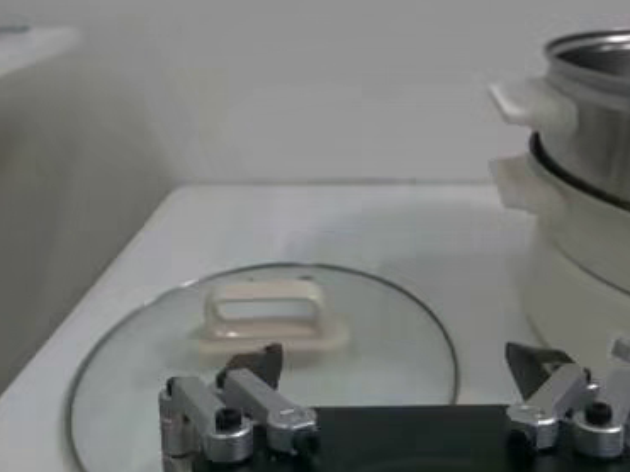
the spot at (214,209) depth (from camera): 27 in.
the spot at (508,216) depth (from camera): 25 in.
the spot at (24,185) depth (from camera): 31 in.
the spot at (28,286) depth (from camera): 35 in.
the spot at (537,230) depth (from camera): 15 in.
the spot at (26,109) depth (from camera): 29 in.
